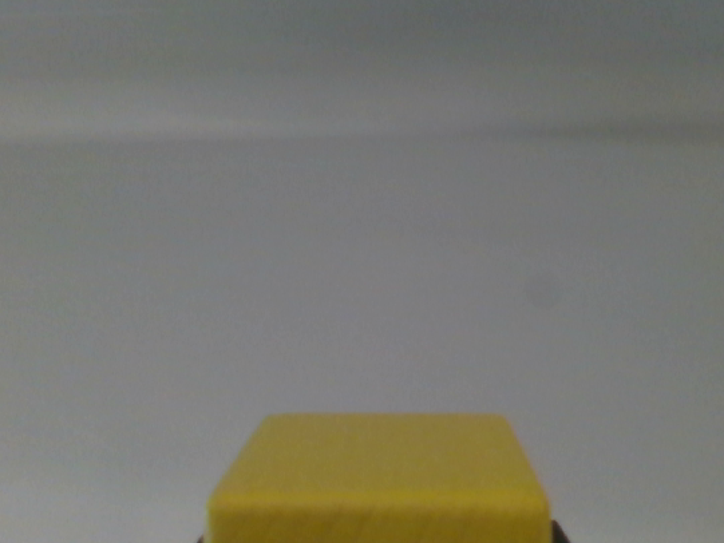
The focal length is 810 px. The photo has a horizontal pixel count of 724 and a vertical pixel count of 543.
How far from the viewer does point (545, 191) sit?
1.065ft

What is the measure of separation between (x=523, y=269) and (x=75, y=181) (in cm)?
18.4

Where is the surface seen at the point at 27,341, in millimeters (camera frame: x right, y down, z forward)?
(-137, 29, 342)

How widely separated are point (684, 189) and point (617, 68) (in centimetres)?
5.4

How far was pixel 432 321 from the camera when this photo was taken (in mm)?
331

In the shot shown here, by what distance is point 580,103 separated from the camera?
32.0cm

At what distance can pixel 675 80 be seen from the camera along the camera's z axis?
1.038 ft

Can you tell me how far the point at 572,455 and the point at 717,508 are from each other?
0.203ft

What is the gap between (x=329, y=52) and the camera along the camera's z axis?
12.76 inches

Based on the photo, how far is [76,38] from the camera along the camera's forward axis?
1.080 ft

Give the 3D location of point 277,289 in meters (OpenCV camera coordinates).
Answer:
(-0.034, 0.007, 0.334)

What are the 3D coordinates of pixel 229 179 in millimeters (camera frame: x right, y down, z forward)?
(-53, -37, 332)

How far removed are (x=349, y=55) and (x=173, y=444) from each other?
174 mm

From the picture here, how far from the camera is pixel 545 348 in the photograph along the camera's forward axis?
0.329m

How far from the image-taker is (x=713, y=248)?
32.2 cm

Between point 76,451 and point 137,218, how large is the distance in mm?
100

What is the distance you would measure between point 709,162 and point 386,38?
13.6 cm

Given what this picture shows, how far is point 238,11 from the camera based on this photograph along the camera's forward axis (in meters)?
0.324
